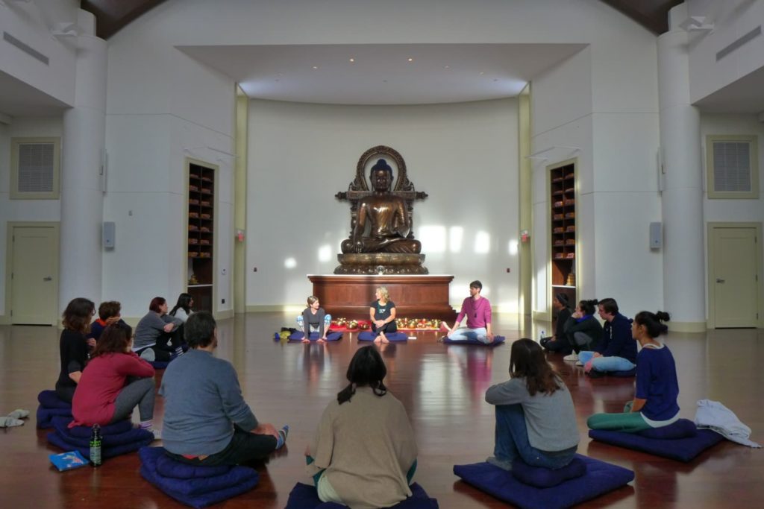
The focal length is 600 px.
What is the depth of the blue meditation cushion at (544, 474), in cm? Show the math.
Edges: (511, 474), (586, 469)
True size ≈ 33.0 cm
Apparent size = √((586 − 511)² + (474 − 469)²) = 75 px
Distance from the camera = focal length × true size / apparent size = 600 × 33.0 / 75 = 264.0 cm
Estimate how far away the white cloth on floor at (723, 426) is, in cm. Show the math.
Edges: (694, 417), (760, 445)
True size ≈ 41.0 cm
Apparent size = √((760 − 694)² + (445 − 417)²) = 72 px
Distance from the camera = focal length × true size / apparent size = 600 × 41.0 / 72 = 341.7 cm
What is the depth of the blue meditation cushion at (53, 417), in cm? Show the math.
Edges: (36, 417), (71, 417)
True size ≈ 21.2 cm
Apparent size = 71 − 36 = 35 px
Distance from the camera = focal length × true size / apparent size = 600 × 21.2 / 35 = 363.4 cm
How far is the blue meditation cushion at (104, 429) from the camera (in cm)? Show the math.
Edges: (56, 427), (131, 429)
True size ≈ 40.7 cm
Apparent size = √((131 − 56)² + (429 − 427)²) = 75 px
Distance from the camera = focal length × true size / apparent size = 600 × 40.7 / 75 = 325.6 cm
